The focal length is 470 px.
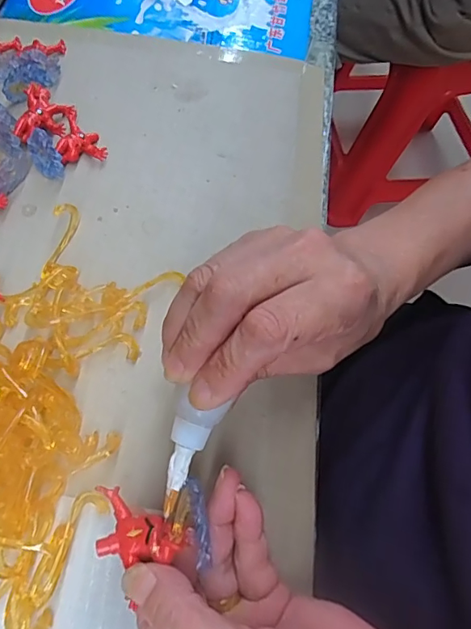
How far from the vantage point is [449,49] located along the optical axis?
2.673 ft

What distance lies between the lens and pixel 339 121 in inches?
52.97

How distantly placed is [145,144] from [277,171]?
10.8cm

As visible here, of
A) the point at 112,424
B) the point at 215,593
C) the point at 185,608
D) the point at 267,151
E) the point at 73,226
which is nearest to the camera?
the point at 185,608

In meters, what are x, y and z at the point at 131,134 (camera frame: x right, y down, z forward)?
(-0.086, -0.148, 0.359)

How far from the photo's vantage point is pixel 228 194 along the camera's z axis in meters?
0.352

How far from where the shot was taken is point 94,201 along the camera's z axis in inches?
12.94

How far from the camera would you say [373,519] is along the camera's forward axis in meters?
0.329

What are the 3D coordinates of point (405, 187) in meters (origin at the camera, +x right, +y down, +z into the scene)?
(0.384, -0.308, 1.135)

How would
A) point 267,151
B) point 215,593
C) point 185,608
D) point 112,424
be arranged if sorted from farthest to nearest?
1. point 267,151
2. point 112,424
3. point 215,593
4. point 185,608

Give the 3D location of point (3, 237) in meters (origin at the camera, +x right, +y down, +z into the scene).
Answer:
(-0.166, -0.056, 0.312)

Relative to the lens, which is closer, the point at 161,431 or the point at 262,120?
the point at 161,431

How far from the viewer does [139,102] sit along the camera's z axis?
37.5 cm

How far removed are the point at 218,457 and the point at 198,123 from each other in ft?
0.838

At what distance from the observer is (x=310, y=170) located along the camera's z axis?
386 mm

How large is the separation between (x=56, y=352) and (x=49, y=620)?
131 mm

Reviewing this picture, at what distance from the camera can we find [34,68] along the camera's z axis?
13.29 inches

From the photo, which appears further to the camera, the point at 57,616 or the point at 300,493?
the point at 300,493

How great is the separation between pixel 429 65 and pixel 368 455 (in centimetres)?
79.6

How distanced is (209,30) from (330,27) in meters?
0.126

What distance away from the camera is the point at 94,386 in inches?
11.26

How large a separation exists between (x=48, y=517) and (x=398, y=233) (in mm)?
251

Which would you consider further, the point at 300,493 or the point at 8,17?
the point at 8,17
